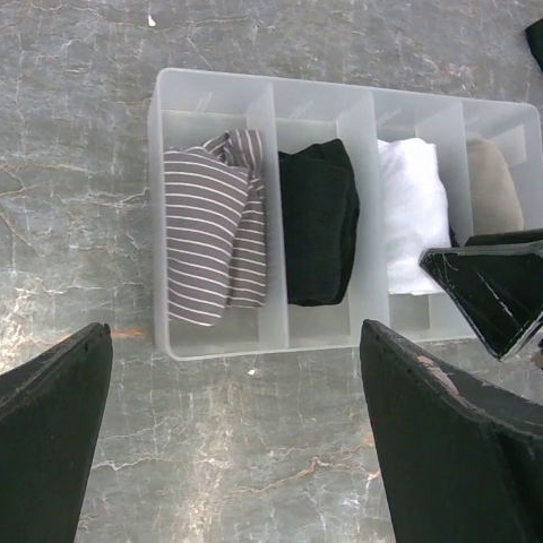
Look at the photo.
tcp to the white cloth at (414, 192) along the approach axis, how far
Answer in a sentence.

Measured along the approach axis, the fingertips are short of the white cloth at (414, 192) by 16.2 centimetres.

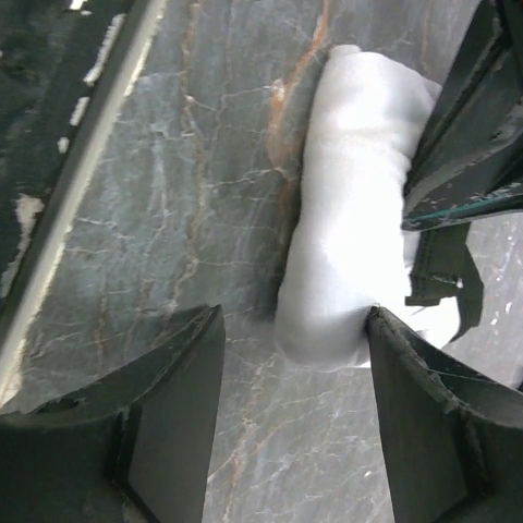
tcp to the white cloth at (353, 251) along the approach axis, how far
Answer in a sentence.

Measured along the approach axis, the fingertips are short of the white cloth at (353, 251) by 1.6 centimetres.

